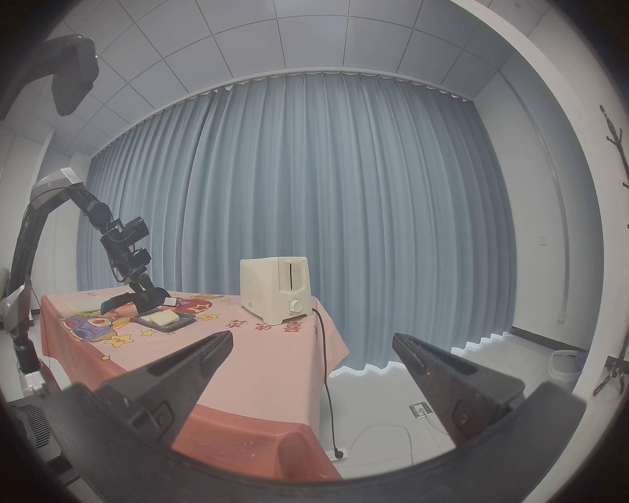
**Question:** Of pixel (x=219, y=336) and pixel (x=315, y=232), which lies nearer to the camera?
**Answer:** Pixel (x=219, y=336) is closer to the camera.

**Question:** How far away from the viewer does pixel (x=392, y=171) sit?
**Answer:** Roughly 1.23 m from the viewpoint.

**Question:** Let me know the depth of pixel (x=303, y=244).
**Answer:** Somewhere near 1.19 m.

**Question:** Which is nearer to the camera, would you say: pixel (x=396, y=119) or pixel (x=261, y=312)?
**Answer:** That would be pixel (x=261, y=312).

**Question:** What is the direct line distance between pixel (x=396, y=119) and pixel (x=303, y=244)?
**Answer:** Approximately 1.48 m.

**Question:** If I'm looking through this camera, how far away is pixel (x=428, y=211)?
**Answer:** Depth: 1.20 m.

